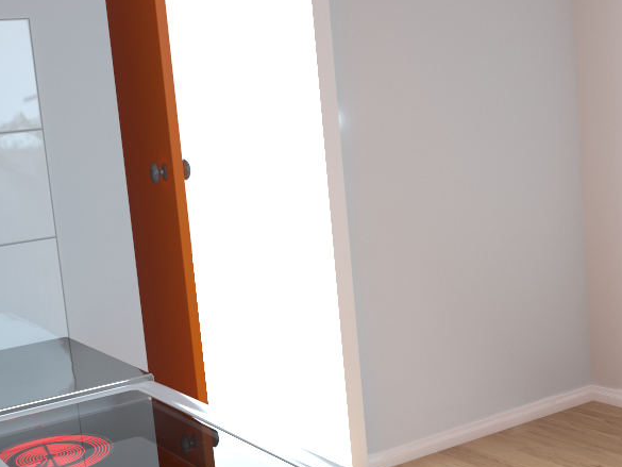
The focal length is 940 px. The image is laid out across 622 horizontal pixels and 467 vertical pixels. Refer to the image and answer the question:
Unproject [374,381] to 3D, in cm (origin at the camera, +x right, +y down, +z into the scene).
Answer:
(21, 50, 319)

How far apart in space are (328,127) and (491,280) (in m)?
0.91

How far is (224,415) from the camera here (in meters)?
1.12

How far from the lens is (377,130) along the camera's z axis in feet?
10.3

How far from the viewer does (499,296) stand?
3.49 m

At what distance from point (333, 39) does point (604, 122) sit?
1.16 meters

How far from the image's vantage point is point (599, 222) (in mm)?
3650

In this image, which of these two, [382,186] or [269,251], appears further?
[269,251]

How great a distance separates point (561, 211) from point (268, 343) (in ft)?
21.0

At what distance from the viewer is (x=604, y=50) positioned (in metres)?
3.52

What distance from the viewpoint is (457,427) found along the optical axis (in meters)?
3.40

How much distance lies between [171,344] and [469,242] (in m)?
1.76

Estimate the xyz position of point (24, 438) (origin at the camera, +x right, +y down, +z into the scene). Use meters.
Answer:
(-0.33, 0.24, 1.08)

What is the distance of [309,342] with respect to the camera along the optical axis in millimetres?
9686

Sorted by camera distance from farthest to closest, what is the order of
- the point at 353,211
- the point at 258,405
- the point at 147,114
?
the point at 258,405, the point at 353,211, the point at 147,114

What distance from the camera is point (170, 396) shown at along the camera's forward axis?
3.99 feet

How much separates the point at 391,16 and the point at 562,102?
846 millimetres

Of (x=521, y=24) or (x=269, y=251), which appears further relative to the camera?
(x=269, y=251)

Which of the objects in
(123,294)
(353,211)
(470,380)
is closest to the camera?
(123,294)

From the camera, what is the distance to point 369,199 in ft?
10.3

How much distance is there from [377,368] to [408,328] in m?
0.18

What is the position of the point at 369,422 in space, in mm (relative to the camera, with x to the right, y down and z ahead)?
(195, 636, 3185)

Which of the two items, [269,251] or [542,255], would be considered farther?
[269,251]
